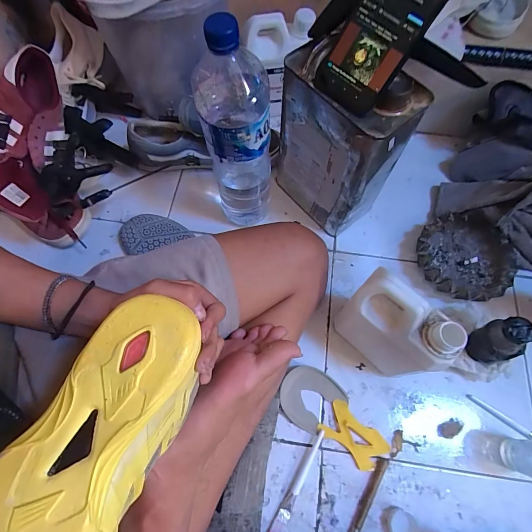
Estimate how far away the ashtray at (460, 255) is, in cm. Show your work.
Edges: (416, 255), (514, 255)
True span ≈ 16.1 cm
Apparent span = 514 - 416 = 98 px
Focal length ≈ 320 px
Depth = focal length · true span / apparent span = 320 · 16.1 / 98 = 52.6 cm
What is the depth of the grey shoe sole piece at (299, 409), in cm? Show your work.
Edges: (295, 366), (313, 434)
True span ≈ 10.0 cm
Apparent span = √((313 - 295)² + (434 - 366)²) = 70 px
Depth = focal length · true span / apparent span = 320 · 10.0 / 70 = 45.7 cm
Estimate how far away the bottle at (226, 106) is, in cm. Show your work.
Edges: (211, 14), (262, 219)
True span ≈ 28.2 cm
Apparent span = √((262 - 211)² + (219 - 14)²) = 211 px
Depth = focal length · true span / apparent span = 320 · 28.2 / 211 = 42.8 cm
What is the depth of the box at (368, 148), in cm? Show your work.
Edges: (402, 71), (313, 221)
True span ≈ 26.1 cm
Apparent span = √((402 - 313)² + (221 - 71)²) = 174 px
Depth = focal length · true span / apparent span = 320 · 26.1 / 174 = 48.0 cm
